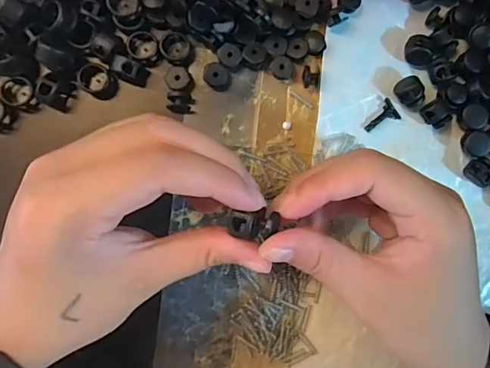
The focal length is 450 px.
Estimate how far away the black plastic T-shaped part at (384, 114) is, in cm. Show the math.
Opposite edges: (364, 129), (395, 108)
Real size: about 2.3 cm
Size in the image = sqrt((395 - 364)^2 + (129 - 108)^2) = 37 px
Distance from the camera = focal length * real size / size in the image = 450 * 2.3 / 37 = 28.0 cm
